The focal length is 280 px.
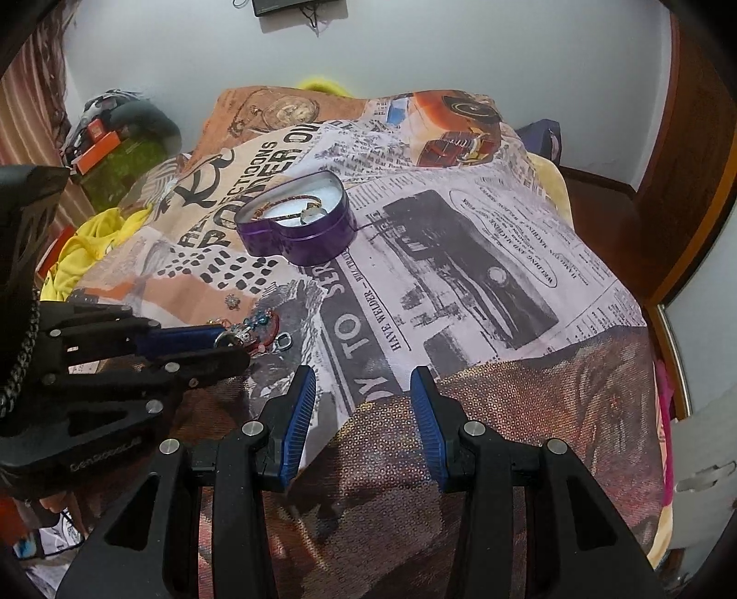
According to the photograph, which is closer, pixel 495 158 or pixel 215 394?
pixel 215 394

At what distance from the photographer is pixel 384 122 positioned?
21.61 inches

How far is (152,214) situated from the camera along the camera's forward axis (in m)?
0.29

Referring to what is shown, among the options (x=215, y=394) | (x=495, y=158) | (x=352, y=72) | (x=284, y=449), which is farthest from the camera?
(x=352, y=72)

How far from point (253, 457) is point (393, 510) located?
0.07 m

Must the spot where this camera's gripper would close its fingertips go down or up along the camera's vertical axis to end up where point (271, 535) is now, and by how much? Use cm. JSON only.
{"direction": "down", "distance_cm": 6.4}

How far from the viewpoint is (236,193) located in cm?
29.7

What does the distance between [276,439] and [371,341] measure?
88 millimetres

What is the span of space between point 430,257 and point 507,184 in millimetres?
180

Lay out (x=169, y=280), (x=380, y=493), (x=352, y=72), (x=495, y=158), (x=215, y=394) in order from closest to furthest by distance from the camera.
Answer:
(x=380, y=493), (x=215, y=394), (x=169, y=280), (x=495, y=158), (x=352, y=72)

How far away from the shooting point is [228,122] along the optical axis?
51.8cm

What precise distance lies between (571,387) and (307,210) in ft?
0.72

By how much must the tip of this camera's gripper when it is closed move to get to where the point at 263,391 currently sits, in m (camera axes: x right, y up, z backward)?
(-0.053, -0.010, -0.014)

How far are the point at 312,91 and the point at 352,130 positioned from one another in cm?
48.5

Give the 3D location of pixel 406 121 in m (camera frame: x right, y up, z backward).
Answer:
(0.097, 0.374, -0.490)

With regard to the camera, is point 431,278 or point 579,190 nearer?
point 431,278

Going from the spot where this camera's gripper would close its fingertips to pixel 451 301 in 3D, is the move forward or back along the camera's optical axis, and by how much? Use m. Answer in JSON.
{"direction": "forward", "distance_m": 0.033}

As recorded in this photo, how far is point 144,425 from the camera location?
0.233 ft

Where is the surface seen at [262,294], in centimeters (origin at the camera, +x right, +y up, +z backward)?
(-6.9, 0.8, -19.5)

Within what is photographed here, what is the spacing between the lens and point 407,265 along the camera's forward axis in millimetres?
188

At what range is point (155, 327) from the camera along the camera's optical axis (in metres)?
0.13

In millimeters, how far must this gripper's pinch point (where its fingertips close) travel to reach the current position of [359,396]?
9

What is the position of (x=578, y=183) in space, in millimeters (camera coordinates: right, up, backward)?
(1375, 764, -1269)

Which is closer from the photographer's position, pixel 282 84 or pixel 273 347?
pixel 273 347

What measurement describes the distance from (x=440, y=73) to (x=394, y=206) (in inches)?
50.49

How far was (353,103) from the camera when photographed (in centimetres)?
62.6

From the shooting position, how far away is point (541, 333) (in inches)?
5.58
